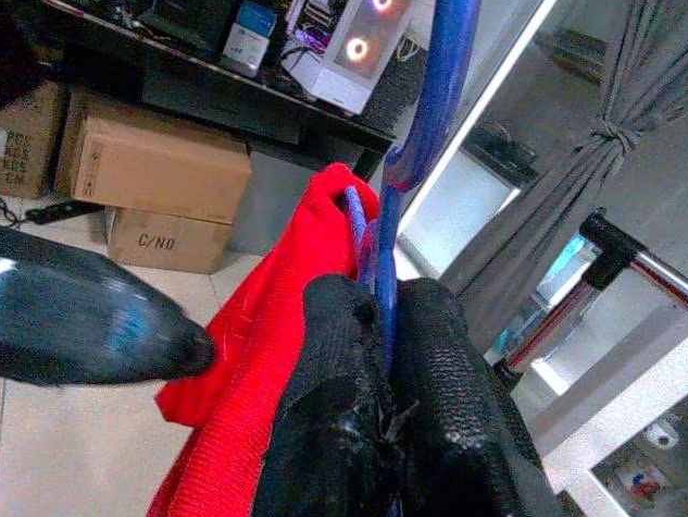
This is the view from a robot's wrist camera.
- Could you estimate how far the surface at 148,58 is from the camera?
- I'd estimate 96.6 cm.
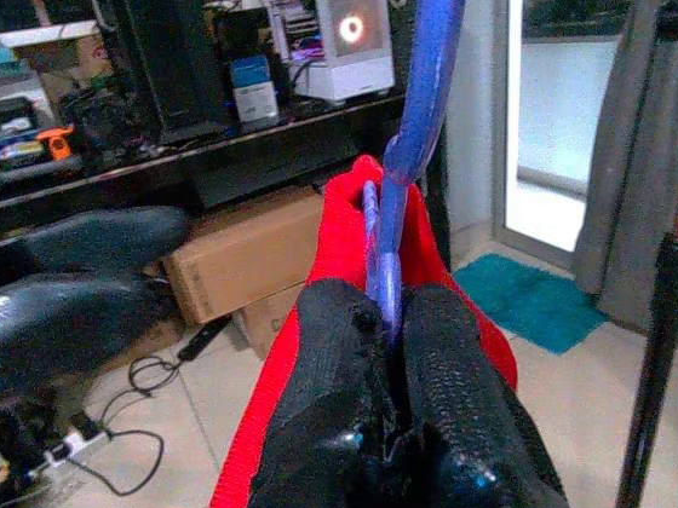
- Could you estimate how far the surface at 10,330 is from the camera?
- I'd estimate 11.5 cm.
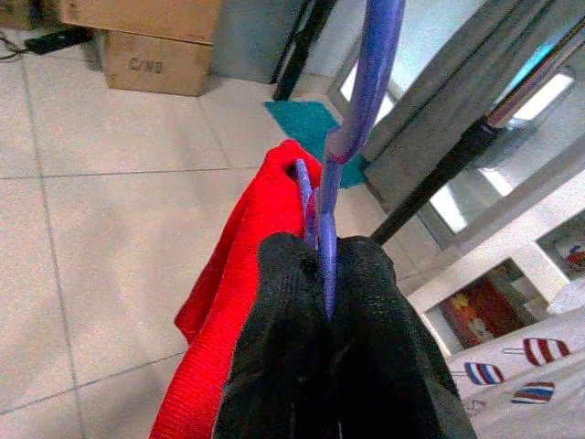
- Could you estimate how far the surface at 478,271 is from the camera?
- I'd estimate 87.2 cm.
